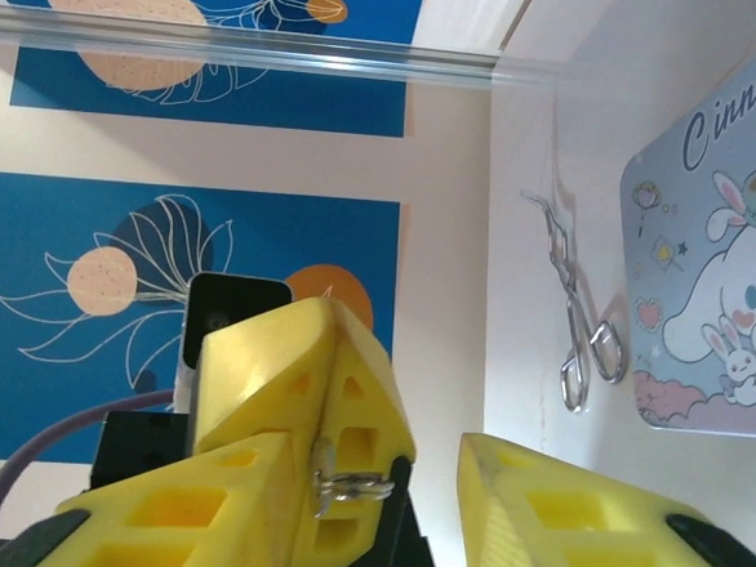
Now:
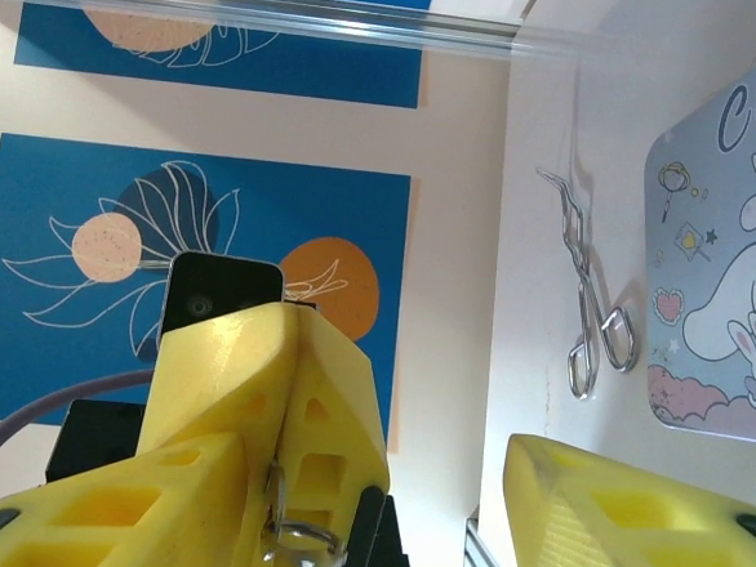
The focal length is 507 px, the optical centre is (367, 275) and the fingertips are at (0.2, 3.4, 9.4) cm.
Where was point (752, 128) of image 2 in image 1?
[711, 149]
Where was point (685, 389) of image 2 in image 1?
[668, 391]
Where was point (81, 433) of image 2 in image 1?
[120, 441]
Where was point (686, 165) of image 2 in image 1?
[657, 184]
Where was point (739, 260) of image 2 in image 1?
[708, 269]
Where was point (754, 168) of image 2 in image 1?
[715, 185]
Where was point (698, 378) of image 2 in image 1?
[679, 379]
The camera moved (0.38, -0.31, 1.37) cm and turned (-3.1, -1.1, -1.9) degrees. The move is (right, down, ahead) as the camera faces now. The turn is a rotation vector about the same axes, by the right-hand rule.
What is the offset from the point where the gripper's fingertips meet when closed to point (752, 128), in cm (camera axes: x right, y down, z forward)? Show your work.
Match in image 1: (711, 149)
Lens distortion: small
Without the rotation = (711, 149) rotated by (3.1, 1.1, 1.9) degrees = (735, 130)
Parallax in x = 735 − 752 = -17 px
Pixels from centre = 735 − 367 = 368 px
Depth = (focal length × move right − pixels from centre × move ahead) ÷ parallax = (507 × 0.38 − 368 × 1.37) ÷ (-17) = (192.66 − 504.16) ÷ (-17) = -311.5 ÷ (-17) = 18.3 cm
Right of the camera ≈ 14.1 cm
Down from the camera ≈ -5.4 cm
From the fingertips = (right, down, depth) − fingertips = (14.1, -5.4, 18.3) − (0.2, 3.4, 9.4) = (13.9, -8.8, 8.9) cm
Would closing now pinch that exact spot? no
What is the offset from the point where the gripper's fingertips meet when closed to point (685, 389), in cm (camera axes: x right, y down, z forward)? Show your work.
Match in image 1: (668, 391)
Lens distortion: small
Without the rotation = (668, 391) rotated by (3.1, 1.1, 1.9) degrees = (674, 374)
Parallax in y = 374 − 389 = -15 px
Pixels from centre = 374 − 275 = 99 px
Depth = (focal length × move down − pixels from centre × move ahead) ÷ parallax = (507 × (-0.31) − 99 × 1.37) ÷ (-15) = (-157.17 − 135.63) ÷ (-15) = -292.8 ÷ (-15) = 19.5 cm
Right of the camera ≈ 12.4 cm
Down from the camera ≈ 4.5 cm
From the fingertips = (right, down, depth) − fingertips = (12.4, 4.5, 19.5) − (0.2, 3.4, 9.4) = (12.2, 1.1, 10.1) cm
Would closing now pinch that exact spot? no
